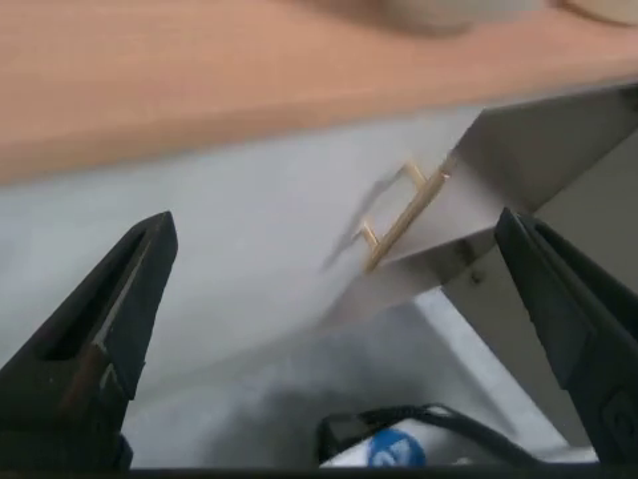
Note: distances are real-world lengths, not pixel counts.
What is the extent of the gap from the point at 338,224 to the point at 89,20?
0.22 meters

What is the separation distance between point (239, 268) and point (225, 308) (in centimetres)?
8.2

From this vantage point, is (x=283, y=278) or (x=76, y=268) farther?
(x=283, y=278)

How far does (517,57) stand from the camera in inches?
9.62

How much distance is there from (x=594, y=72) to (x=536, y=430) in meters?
0.96

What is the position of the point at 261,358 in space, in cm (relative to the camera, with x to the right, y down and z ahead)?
(-9.7, 19.9, 71.8)

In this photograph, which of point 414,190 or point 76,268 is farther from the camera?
point 414,190

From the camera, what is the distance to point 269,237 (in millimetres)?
296

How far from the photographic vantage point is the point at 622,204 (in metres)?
0.59

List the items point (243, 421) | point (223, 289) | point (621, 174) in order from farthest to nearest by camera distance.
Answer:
1. point (243, 421)
2. point (621, 174)
3. point (223, 289)

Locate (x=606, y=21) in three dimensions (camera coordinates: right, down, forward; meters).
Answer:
(0.202, -0.153, 0.308)

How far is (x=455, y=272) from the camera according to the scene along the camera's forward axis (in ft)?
2.95

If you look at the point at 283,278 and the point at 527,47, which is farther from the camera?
the point at 283,278

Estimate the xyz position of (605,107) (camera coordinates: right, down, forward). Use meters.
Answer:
(0.379, -0.175, 0.582)

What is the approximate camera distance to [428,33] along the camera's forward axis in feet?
0.76

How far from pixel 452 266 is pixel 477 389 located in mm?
312

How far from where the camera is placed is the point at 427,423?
0.67m

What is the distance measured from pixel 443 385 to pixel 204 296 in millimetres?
782

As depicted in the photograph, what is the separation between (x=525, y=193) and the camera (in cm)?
71.5

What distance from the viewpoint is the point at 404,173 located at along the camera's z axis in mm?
321

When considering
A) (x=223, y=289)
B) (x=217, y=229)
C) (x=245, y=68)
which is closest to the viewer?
(x=245, y=68)

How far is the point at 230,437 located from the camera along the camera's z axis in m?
0.79

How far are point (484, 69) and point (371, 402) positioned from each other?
797mm
